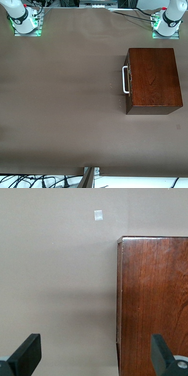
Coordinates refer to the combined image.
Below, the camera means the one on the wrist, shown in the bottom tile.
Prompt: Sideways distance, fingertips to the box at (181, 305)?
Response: right by 166 mm

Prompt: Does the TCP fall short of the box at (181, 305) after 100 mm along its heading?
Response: yes

